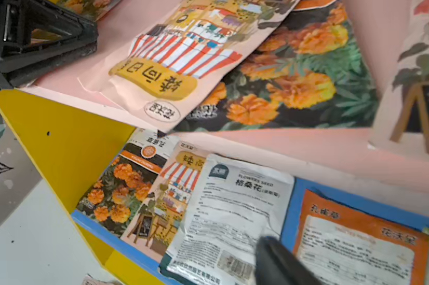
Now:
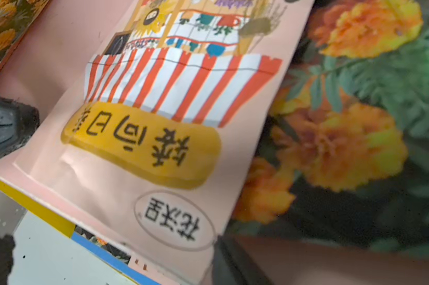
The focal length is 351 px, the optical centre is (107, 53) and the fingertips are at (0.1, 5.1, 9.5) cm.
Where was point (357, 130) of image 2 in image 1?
[312, 83]
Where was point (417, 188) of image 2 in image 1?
[339, 103]
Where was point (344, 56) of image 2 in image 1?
[307, 53]
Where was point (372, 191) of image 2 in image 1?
[318, 107]
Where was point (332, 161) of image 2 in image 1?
[299, 96]
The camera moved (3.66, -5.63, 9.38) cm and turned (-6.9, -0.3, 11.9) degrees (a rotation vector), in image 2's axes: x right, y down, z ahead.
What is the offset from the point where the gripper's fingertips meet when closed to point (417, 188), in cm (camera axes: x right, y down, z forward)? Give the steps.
Same point in image 1: (339, 103)
Lens distortion: small
Without the rotation = (339, 103) rotated by (6.9, 0.3, -11.9) degrees = (342, 12)
Shift in y = 12 - 188 = -176 px
Pixels from centre = 12 - 53 = -41 px
Depth = (focal length * move down - pixels from centre * move ahead) / shift = (351 * (-5.63) - (-41) * 9.38) / (-176) = (-1976.13 - (-384.58)) / (-176) = -1591.55 / (-176) = 9.0 cm
Right of the camera ≈ 8.0 cm
Down from the camera ≈ 3.3 cm
Offset = (right, down, depth) - fingertips = (8.0, 3.3, 9.0) - (0.1, 5.1, 9.5) = (7.9, -1.8, -0.5) cm
Would the fingertips close on that exact spot? no
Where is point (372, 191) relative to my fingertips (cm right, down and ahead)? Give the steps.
Same point in image 1: (318, 107)
Lens distortion: small
Without the rotation = (318, 107) rotated by (6.9, 0.3, -11.9) degrees = (322, 20)
Shift in y = 20 - 191 = -171 px
Pixels from centre = 20 - 53 = -33 px
Depth = (focal length * move down - pixels from centre * move ahead) / shift = (351 * (-5.63) - (-33) * 9.38) / (-171) = (-1976.13 - (-309.54)) / (-171) = -1666.59 / (-171) = 9.7 cm
Right of the camera ≈ 7.3 cm
Down from the camera ≈ 3.6 cm
Offset = (right, down, depth) - fingertips = (7.3, 3.6, 9.7) - (0.1, 5.1, 9.5) = (7.2, -1.5, 0.2) cm
Would the fingertips close on that exact spot? no
